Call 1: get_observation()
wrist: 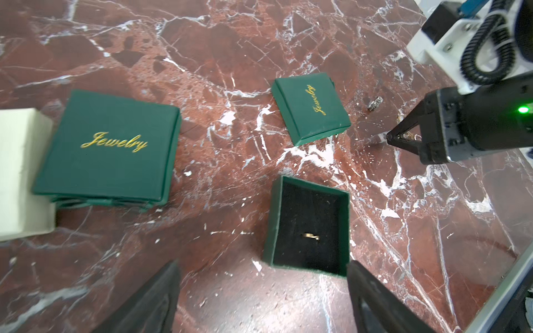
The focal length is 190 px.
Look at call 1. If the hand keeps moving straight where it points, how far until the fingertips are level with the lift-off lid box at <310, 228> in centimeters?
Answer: 8.9
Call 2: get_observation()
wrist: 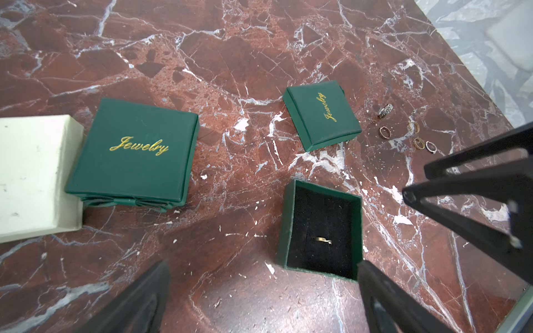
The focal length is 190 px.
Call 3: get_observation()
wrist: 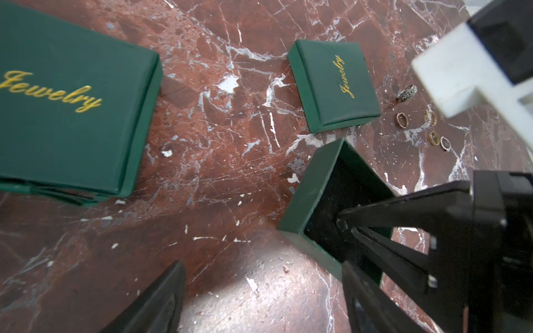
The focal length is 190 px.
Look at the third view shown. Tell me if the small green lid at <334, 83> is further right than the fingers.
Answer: Yep.
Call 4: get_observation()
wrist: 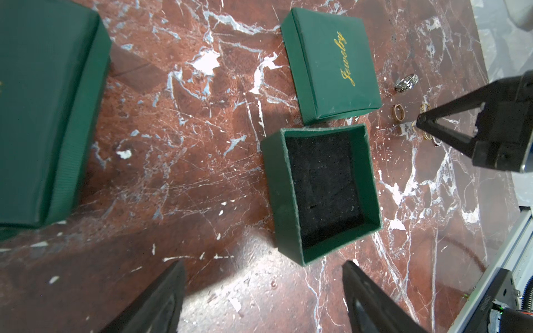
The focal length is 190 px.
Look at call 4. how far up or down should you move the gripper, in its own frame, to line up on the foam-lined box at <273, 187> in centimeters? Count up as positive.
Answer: +1.3
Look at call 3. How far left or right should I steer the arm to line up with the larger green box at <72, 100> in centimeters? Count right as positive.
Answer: -10.0
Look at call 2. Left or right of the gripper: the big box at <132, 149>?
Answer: left
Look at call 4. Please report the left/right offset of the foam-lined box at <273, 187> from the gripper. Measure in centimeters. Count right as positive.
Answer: +0.6
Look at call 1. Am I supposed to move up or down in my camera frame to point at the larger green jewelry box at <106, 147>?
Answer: up
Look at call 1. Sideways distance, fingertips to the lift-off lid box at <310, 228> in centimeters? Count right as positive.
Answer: +4.8
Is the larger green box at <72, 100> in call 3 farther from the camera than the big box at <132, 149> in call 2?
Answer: Nope.
